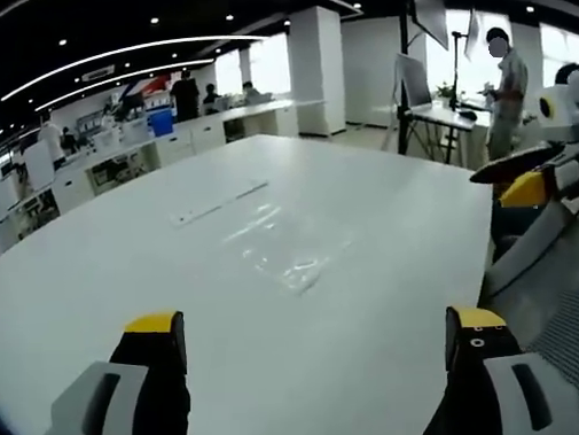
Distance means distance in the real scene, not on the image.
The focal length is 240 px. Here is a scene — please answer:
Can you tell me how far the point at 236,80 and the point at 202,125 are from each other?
4.096m

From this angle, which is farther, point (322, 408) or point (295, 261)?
point (295, 261)

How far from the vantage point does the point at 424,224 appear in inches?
17.20

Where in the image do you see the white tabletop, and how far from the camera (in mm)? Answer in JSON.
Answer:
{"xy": [108, 269], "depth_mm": 415}

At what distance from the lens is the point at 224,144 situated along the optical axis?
2518 mm

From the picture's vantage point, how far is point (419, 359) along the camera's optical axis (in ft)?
0.703

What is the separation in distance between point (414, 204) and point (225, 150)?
90.8cm

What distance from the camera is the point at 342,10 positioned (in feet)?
11.848

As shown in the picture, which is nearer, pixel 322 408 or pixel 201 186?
pixel 322 408

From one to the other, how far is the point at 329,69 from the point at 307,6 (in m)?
1.546

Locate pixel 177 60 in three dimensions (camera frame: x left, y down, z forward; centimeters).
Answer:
(310.1, -404.6, 495.0)

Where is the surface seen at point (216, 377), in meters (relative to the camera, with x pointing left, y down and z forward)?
(0.090, 0.188, 0.232)

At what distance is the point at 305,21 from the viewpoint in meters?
3.476

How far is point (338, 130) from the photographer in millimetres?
4526

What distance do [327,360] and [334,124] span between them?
4.671m

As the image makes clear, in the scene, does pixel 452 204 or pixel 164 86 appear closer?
pixel 452 204

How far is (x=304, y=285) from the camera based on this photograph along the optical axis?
1.153 feet

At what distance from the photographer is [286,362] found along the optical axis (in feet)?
0.810

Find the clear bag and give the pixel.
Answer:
(287, 251)
